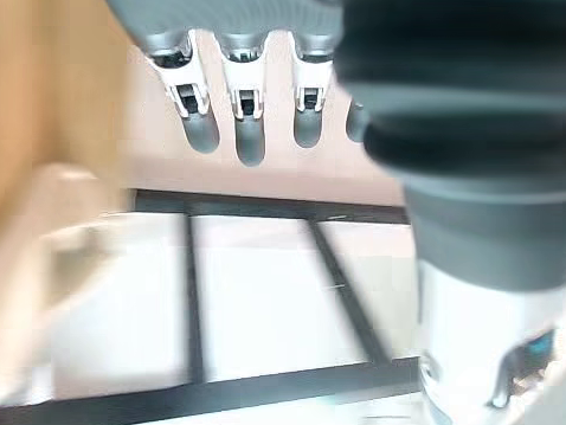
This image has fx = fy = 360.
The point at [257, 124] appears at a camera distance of 186 millimetres.
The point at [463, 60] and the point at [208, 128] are 159 millimetres apart.
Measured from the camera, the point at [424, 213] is 60 millimetres away.
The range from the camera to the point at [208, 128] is 188 millimetres.
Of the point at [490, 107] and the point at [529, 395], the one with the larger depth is the point at [529, 395].
